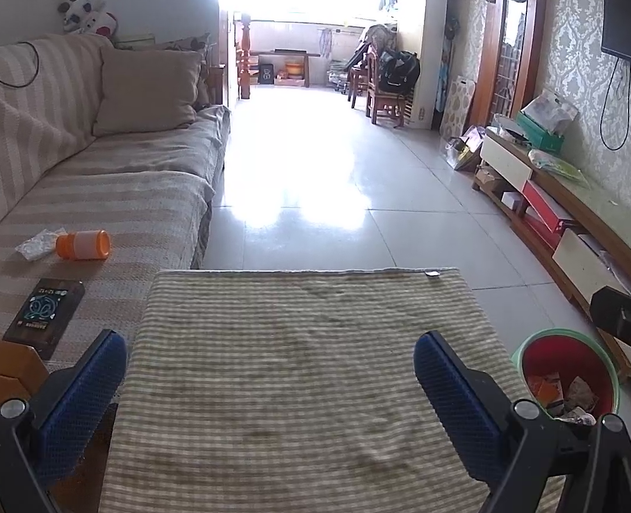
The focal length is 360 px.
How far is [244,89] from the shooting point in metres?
3.472

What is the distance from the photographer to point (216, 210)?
1.628m

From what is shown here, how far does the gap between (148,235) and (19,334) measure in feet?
1.243

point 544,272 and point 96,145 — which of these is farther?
point 544,272

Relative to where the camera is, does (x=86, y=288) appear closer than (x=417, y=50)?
Yes

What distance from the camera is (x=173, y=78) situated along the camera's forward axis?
137.5cm

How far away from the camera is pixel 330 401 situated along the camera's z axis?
0.417m

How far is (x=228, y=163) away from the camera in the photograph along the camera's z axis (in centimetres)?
207.5

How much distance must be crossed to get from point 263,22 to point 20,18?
359.3 cm

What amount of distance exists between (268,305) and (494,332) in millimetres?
371

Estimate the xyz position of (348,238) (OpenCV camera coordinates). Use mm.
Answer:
(144, -76, 1546)

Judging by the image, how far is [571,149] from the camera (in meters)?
1.631

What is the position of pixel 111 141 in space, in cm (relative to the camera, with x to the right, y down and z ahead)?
(-83.4, -47.4, 124.7)

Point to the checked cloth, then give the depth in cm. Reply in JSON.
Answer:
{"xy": [300, 396], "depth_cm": 41.7}

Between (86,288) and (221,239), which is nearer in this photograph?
(86,288)

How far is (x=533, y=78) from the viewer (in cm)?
181.3

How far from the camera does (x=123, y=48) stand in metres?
1.435

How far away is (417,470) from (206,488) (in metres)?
0.232
